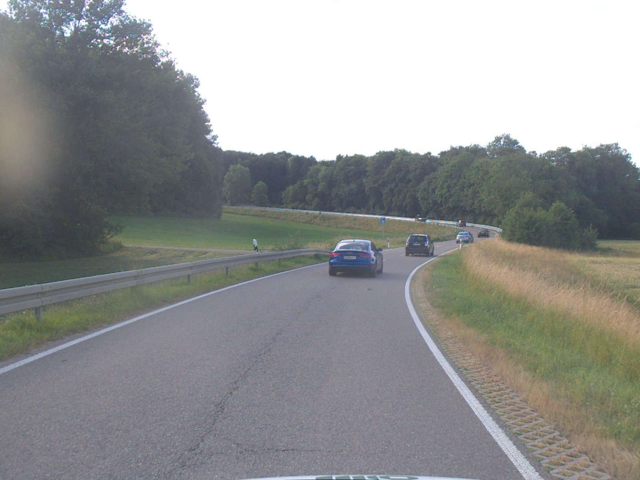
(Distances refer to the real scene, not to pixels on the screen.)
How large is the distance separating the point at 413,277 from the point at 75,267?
82.0 feet

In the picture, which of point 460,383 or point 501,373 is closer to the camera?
point 460,383

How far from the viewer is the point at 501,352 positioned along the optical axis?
8.76 m

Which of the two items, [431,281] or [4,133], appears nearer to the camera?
[431,281]

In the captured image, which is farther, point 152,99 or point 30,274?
point 152,99

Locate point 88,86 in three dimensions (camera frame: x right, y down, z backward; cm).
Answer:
(-1537, -971, -4314)

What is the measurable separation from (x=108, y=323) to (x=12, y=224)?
35440 millimetres

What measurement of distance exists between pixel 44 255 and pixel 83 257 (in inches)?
109

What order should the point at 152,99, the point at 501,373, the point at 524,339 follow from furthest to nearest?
the point at 152,99 > the point at 524,339 > the point at 501,373

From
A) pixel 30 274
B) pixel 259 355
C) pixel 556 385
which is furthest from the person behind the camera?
pixel 30 274

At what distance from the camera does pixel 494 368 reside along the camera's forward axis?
26.2 ft

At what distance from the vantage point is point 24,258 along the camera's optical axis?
42.2 meters

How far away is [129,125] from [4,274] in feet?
41.0

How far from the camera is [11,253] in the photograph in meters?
42.0

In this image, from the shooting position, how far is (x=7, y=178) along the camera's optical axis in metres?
40.5

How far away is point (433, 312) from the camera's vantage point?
1378 centimetres

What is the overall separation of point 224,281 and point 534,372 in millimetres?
13243

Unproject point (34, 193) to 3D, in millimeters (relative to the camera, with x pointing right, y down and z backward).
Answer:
(-17844, -2770, -40761)

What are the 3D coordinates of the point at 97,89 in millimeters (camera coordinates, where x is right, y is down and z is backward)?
(-15068, -9736, -44095)

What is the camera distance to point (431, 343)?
9608 millimetres

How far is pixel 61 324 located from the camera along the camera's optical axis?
32.2 feet

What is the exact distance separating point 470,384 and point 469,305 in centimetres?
736

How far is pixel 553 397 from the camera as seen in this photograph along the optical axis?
6.28 meters
